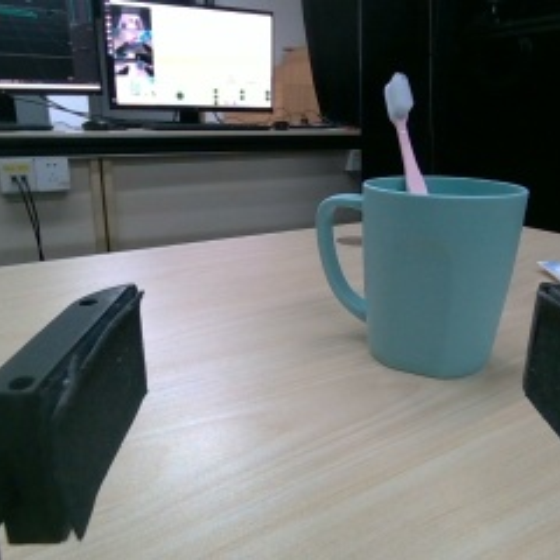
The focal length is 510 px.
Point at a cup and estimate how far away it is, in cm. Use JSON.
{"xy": [439, 236], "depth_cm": 24.6}
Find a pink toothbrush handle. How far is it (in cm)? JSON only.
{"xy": [414, 176], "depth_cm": 31.1}
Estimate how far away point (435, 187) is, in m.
0.32
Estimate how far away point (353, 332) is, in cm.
33.7
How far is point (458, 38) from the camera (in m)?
1.44
